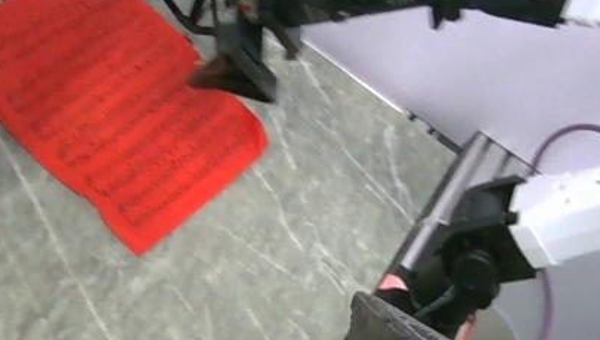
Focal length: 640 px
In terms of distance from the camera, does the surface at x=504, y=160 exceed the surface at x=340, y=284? Yes.
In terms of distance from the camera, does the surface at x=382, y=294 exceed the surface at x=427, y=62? No.
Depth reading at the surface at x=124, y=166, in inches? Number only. 23.5
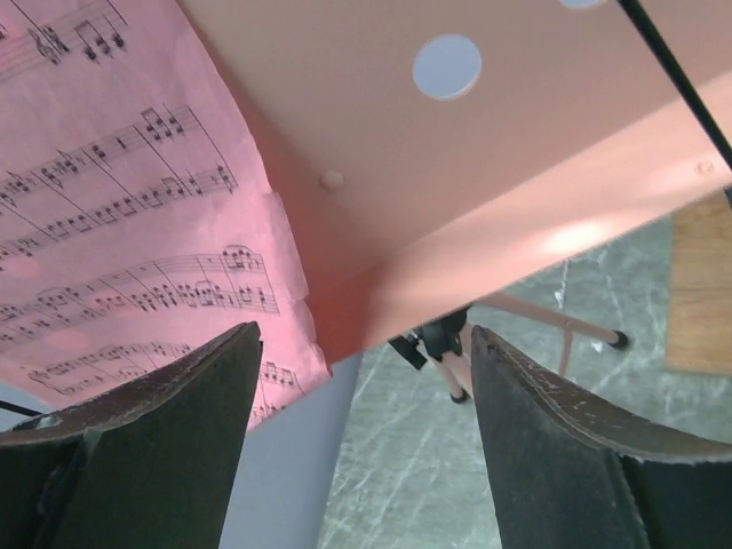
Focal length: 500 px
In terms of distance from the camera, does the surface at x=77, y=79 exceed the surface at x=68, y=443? Yes.
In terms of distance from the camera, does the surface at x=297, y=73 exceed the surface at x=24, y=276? No.
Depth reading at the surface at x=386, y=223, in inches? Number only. 7.4
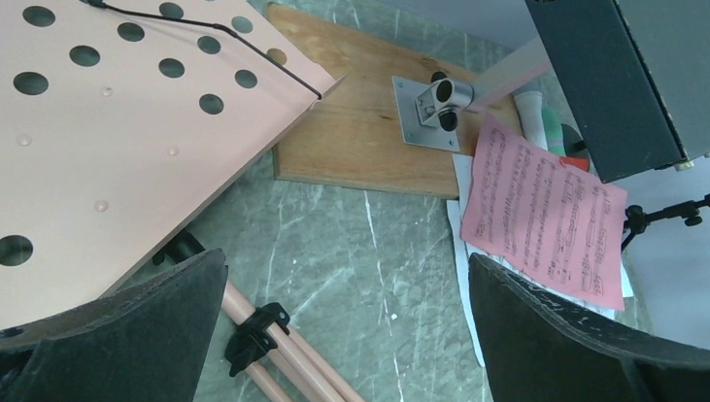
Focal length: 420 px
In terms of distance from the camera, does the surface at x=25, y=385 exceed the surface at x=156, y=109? No.
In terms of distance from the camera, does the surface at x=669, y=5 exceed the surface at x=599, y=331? Yes.
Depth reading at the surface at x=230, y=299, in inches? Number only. 13.4
